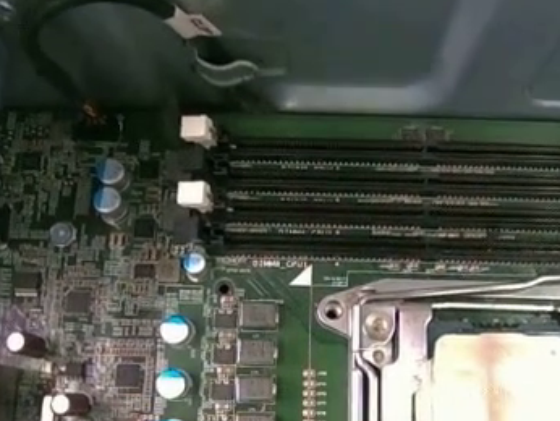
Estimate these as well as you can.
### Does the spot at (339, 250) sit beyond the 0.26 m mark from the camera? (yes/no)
No

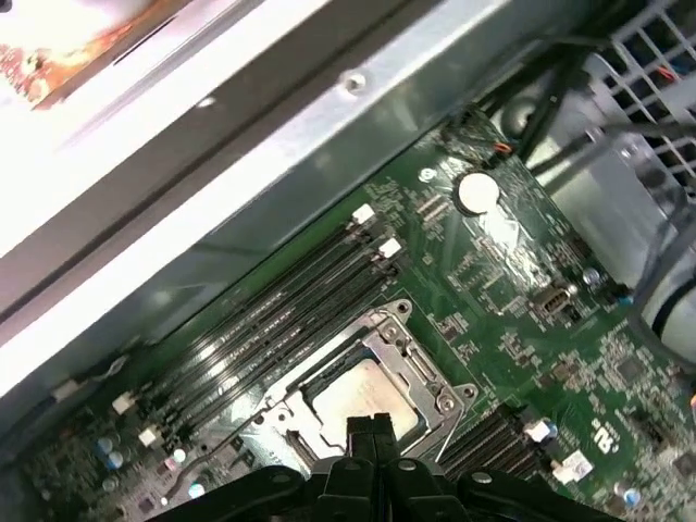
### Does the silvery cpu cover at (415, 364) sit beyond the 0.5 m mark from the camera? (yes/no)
No

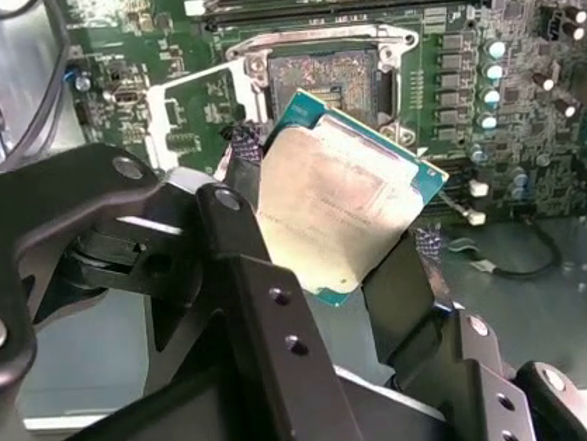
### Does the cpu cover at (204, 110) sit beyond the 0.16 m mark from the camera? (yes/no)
Yes

